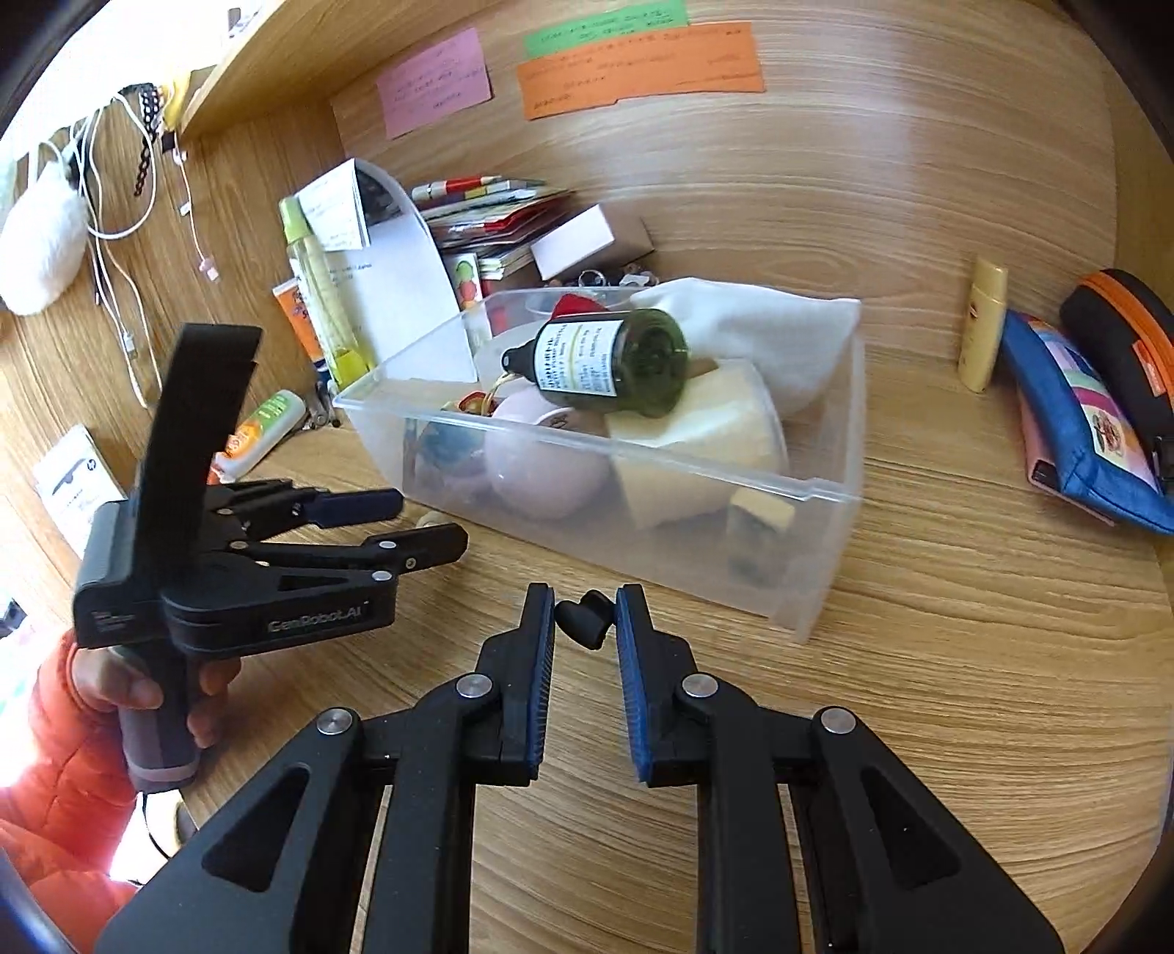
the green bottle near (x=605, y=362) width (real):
0.04 m
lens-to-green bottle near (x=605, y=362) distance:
0.15 m
